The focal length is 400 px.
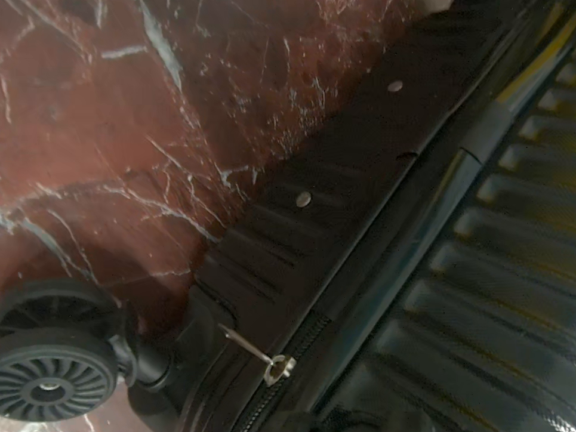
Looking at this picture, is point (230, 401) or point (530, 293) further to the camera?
point (230, 401)

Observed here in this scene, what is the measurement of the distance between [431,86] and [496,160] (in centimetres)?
7.3

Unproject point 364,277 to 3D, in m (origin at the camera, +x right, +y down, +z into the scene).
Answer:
(0.034, 0.025, 0.168)

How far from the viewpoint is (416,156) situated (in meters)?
0.200

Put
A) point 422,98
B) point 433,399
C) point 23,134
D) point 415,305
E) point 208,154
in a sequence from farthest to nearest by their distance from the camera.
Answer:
point 208,154, point 422,98, point 23,134, point 415,305, point 433,399

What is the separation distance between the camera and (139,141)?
23.1 centimetres

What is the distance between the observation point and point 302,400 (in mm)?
145

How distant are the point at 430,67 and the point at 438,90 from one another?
32 millimetres

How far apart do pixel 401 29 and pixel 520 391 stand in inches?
11.43

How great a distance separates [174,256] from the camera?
25.8cm

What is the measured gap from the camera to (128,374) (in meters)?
0.199

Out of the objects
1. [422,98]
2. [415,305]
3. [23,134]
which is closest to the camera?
[415,305]

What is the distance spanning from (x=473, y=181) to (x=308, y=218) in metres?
0.088

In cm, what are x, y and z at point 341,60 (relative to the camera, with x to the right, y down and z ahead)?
(4.1, -10.4, 30.5)

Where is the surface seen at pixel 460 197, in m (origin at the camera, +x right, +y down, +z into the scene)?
(0.080, -0.008, 0.178)

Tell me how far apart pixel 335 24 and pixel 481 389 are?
0.247 m

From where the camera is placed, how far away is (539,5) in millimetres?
228

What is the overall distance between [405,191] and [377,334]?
6.7 centimetres

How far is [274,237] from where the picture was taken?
231mm

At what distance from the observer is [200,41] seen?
0.239 metres

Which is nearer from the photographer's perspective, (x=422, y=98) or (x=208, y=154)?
(x=422, y=98)

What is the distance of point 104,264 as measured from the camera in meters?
0.234

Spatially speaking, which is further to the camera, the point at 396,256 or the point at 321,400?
the point at 396,256
